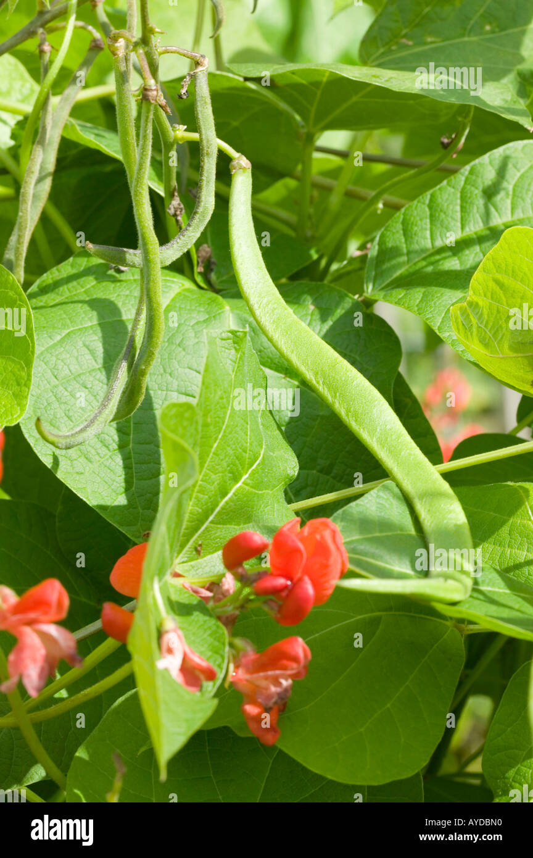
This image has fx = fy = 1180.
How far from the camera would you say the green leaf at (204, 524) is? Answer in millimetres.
Depth: 423 millimetres.
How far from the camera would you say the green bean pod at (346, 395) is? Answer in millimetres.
Depth: 438 millimetres.
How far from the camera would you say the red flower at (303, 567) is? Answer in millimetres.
Depth: 390 millimetres.
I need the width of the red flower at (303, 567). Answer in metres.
0.024 metres or so.
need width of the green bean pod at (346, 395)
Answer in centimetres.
My estimate is 1.7 centimetres.
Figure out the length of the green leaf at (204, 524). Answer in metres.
Around 0.155 metres, longest side.
